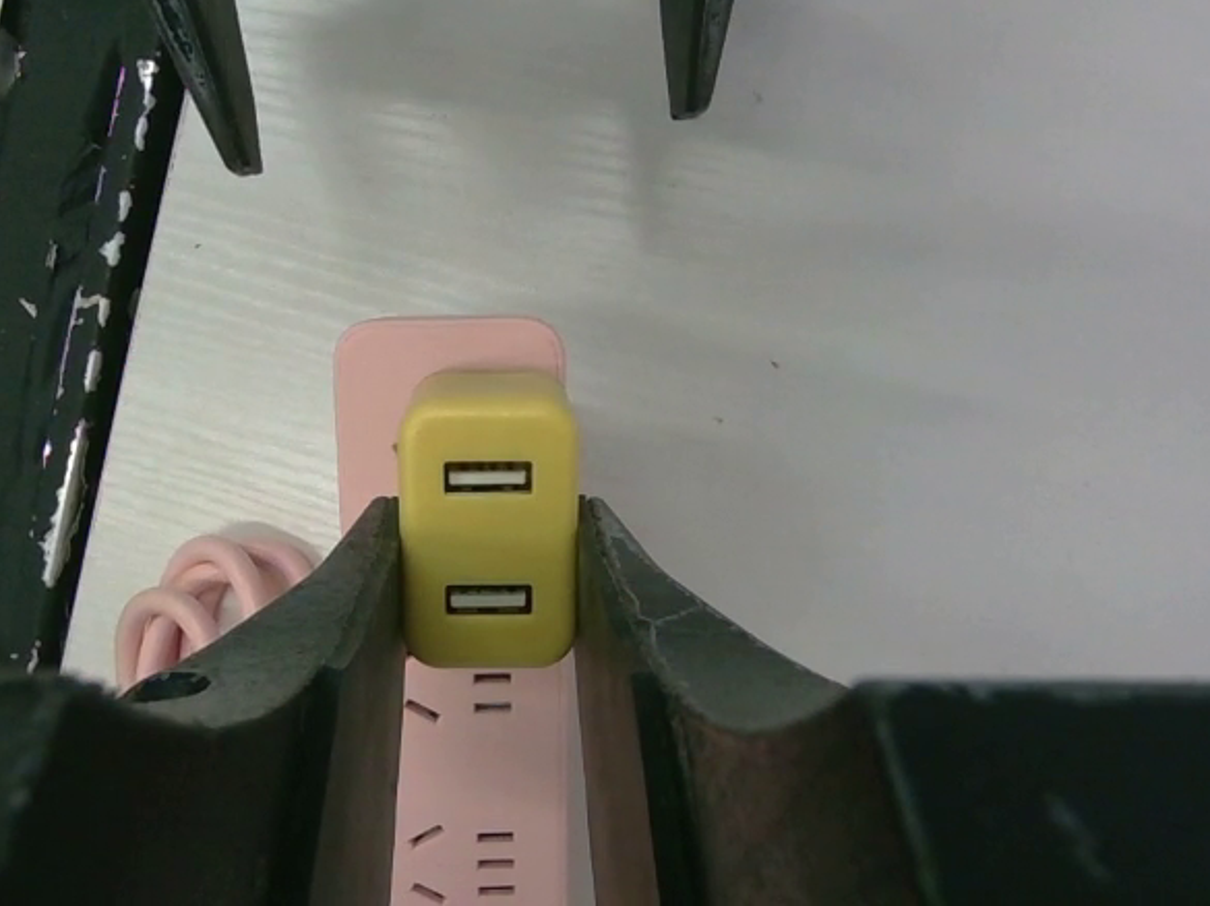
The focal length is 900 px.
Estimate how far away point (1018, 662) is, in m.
0.232
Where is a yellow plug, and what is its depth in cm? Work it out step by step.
Position in the image: (489, 429)
Endpoints: (400, 520), (576, 520)
Size in the image = 576 - 400 = 176 px
Physical size ~ 2.5 cm
Distance = focal length * physical size / size in the image = 900 * 2.5 / 176 = 12.8 cm
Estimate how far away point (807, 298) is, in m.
0.234
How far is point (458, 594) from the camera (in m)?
0.128
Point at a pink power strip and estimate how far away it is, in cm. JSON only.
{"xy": [482, 832], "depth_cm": 16.8}
